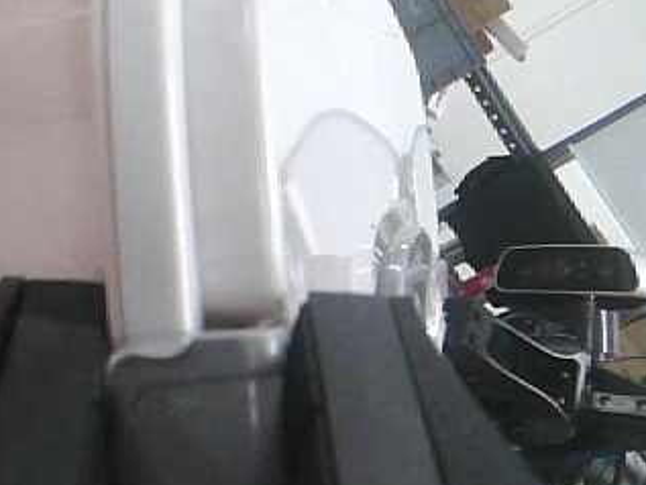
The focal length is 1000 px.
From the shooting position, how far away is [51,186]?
0.12 metres

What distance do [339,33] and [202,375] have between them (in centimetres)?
7.0

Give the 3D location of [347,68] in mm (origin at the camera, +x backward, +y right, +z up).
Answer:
(-151, 4, 26)

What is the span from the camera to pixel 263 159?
0.356 ft

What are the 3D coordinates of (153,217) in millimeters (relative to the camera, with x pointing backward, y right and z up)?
(-103, -17, 3)

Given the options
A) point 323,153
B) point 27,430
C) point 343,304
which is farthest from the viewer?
point 323,153

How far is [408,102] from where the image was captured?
0.589ft

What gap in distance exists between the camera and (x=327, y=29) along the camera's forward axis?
0.482ft

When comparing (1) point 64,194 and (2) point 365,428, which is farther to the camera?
(1) point 64,194

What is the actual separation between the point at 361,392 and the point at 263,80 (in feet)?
0.12

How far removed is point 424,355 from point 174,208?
29 mm

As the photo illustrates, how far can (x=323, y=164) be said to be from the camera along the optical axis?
131 millimetres

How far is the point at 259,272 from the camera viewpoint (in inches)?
4.15

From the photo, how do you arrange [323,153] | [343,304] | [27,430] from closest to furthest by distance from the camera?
[27,430] → [343,304] → [323,153]

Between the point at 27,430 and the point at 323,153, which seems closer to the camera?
the point at 27,430

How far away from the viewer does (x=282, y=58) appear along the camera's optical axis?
12.8 cm

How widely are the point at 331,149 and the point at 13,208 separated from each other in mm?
43

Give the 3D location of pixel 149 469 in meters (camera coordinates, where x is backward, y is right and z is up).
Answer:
(-0.096, -0.016, -0.021)

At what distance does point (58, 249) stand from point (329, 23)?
5.7 cm

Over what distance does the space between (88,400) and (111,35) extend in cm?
4.2

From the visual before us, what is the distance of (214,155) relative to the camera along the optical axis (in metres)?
0.11

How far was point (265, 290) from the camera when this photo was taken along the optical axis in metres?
0.10
